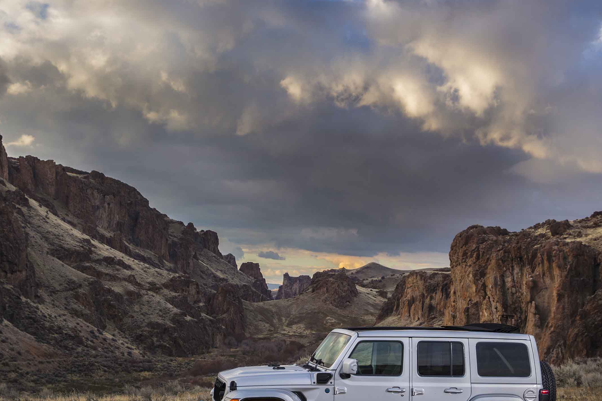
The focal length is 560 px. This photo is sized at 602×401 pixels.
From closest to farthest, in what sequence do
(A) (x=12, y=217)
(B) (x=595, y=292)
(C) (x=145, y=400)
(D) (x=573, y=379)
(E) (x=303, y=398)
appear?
(E) (x=303, y=398) → (C) (x=145, y=400) → (D) (x=573, y=379) → (B) (x=595, y=292) → (A) (x=12, y=217)

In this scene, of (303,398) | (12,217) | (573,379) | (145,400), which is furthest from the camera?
(12,217)

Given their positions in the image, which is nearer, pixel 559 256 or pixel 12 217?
pixel 559 256

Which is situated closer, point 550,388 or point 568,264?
point 550,388

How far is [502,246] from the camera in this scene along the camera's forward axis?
6251 cm

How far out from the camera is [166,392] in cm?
2167

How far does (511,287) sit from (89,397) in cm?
5212

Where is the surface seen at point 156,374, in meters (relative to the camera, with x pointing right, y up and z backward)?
(-14.54, -17.55, -54.83)

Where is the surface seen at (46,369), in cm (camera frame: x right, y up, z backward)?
(-2297, -1530, -4907)

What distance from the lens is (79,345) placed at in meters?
67.2

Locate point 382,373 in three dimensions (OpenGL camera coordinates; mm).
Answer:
(1192, -2526, -7980)

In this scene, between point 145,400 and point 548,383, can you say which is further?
point 145,400

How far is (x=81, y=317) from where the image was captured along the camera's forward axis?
77366 millimetres

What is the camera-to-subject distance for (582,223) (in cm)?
6076

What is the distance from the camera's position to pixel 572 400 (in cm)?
1614

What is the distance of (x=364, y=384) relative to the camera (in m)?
7.88

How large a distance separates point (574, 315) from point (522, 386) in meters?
43.9

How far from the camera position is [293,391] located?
7840 mm

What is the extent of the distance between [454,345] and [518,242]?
5550 cm

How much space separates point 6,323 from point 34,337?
13.7 feet

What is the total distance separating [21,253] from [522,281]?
63.0 m

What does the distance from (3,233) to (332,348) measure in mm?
77411

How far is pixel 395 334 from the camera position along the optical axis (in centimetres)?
819
